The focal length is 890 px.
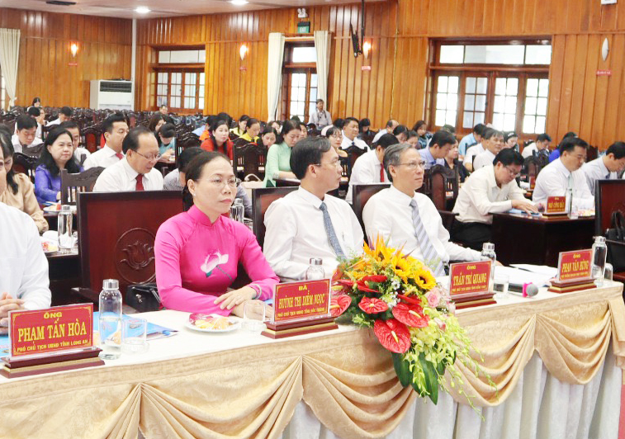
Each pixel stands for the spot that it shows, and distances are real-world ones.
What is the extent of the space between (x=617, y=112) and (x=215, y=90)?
8.56 meters

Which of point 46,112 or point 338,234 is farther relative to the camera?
point 46,112

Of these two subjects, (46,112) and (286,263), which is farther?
(46,112)

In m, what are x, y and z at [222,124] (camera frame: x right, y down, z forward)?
(-0.92, -0.96, 8.98)

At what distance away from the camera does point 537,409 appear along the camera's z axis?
3547mm

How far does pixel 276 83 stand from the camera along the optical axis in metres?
16.3

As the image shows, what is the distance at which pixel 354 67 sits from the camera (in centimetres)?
1489

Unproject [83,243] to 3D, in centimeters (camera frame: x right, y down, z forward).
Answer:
(-97, 10, 367)

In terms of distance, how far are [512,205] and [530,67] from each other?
600cm

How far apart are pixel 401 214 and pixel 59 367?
8.15ft

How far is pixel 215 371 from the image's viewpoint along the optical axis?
2411mm

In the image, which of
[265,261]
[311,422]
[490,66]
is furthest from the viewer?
[490,66]

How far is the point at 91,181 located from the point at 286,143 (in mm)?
3153

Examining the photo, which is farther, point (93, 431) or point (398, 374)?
point (398, 374)

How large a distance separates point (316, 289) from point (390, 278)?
232 mm

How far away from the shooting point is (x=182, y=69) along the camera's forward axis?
19.1 m

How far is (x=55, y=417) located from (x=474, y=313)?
62.6 inches

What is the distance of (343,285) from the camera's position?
2816mm

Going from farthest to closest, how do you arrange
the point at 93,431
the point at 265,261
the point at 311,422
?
the point at 265,261, the point at 311,422, the point at 93,431

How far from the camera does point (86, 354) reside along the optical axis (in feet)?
7.24

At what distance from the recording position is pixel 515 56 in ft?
41.8

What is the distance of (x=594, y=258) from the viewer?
382 centimetres

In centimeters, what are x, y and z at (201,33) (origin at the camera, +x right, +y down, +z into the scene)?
(-227, -380, 1816)
